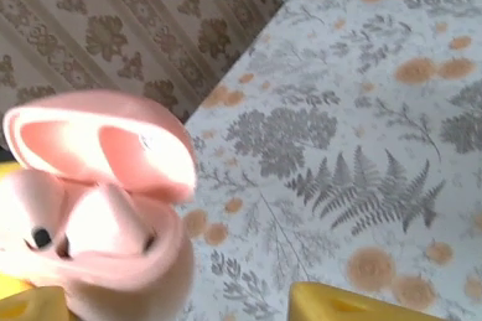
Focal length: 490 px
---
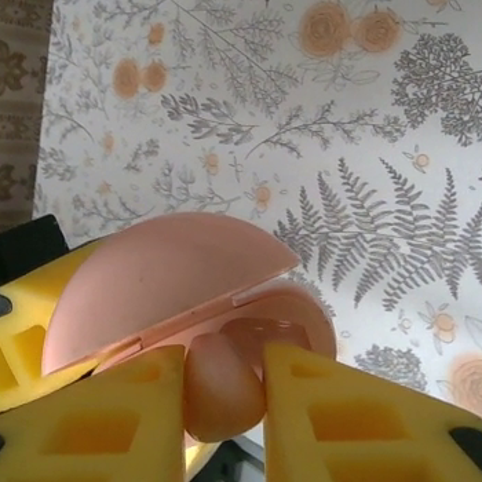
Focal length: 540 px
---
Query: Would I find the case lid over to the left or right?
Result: left
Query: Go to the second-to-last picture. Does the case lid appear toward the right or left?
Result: left
